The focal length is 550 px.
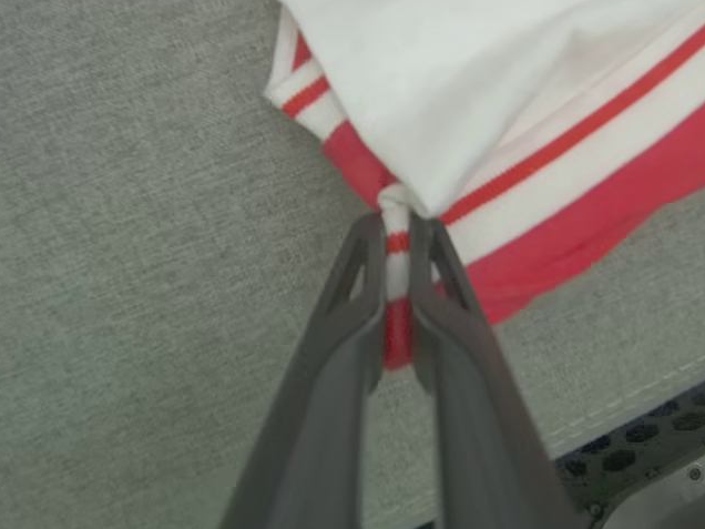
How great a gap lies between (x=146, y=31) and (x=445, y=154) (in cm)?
7.6

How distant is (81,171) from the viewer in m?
0.126

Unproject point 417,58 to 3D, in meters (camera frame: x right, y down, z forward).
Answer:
(0.014, -0.045, 0.113)

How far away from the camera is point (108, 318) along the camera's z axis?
0.132 meters

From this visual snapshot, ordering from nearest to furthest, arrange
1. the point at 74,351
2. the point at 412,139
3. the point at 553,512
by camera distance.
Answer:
the point at 553,512, the point at 412,139, the point at 74,351

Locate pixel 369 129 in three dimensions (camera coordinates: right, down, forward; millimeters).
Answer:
(4, -28, 111)

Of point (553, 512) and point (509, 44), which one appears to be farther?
point (509, 44)

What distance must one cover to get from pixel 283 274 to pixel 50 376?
59mm

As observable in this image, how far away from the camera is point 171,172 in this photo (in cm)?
12.8

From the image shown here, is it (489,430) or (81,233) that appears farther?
(81,233)

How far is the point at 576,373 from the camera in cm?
15.0

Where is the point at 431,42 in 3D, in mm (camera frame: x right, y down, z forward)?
(17, -49, 113)

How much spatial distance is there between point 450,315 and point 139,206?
83 millimetres

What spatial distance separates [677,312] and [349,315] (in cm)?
11.6

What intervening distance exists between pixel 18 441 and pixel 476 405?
0.387ft

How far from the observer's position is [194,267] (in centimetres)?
13.2

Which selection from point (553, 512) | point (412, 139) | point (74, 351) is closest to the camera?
point (553, 512)

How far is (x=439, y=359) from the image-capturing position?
7.6cm

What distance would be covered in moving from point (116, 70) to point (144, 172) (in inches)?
0.97

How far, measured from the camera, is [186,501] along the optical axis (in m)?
0.143

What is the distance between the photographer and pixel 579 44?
0.115m

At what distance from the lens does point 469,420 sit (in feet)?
0.222

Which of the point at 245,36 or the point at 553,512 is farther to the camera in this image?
the point at 245,36
